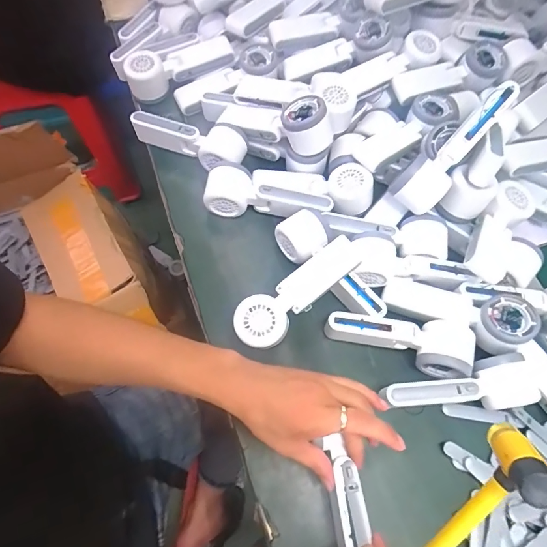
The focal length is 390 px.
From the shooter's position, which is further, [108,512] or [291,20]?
[291,20]

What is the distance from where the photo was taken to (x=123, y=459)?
1.548ft

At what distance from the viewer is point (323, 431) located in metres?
0.34

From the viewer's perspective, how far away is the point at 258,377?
0.38 m

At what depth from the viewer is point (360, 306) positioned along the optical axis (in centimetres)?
45.1

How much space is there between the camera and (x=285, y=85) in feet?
1.85

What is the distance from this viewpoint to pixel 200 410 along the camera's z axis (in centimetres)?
62.8

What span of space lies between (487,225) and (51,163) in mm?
761

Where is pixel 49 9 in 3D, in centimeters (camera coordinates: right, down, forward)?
(-37.9, -44.7, 65.0)

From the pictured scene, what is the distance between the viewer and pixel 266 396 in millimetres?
367

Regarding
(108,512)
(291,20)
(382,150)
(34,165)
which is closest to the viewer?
(108,512)

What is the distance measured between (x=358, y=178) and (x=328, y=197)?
0.146 ft

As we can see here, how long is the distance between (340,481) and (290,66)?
1.840 feet

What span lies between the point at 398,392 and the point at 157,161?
0.45m

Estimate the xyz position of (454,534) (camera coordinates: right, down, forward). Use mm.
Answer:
(128, 185, 274)

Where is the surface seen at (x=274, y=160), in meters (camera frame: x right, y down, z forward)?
(0.002, -0.160, 0.546)

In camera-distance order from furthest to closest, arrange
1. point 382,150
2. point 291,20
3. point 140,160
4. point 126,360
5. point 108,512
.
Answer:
point 140,160, point 291,20, point 382,150, point 108,512, point 126,360

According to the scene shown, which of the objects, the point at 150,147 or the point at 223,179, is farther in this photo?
the point at 150,147

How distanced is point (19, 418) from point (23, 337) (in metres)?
0.07

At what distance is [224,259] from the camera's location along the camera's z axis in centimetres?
56.3

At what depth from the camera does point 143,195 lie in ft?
4.08

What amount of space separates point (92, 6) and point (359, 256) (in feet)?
2.09

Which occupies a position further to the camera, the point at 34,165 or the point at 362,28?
the point at 34,165
